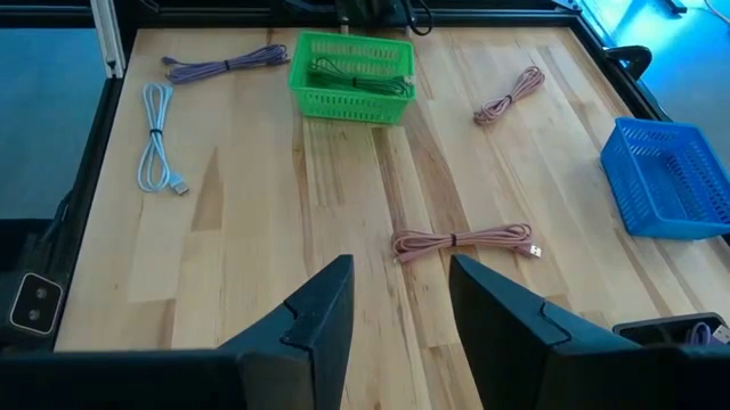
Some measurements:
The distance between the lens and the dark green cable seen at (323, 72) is 502 mm.
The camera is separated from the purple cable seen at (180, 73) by 490 mm.
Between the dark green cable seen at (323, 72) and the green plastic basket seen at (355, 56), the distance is 51 mm.
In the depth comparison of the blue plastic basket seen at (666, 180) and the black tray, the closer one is the black tray.
